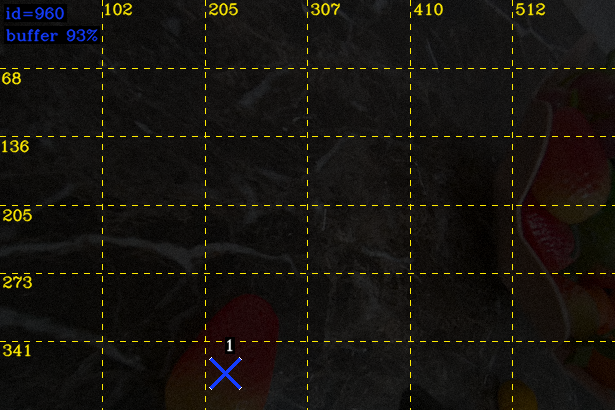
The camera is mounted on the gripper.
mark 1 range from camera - 0.11 m
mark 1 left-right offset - 0.02 m to the left
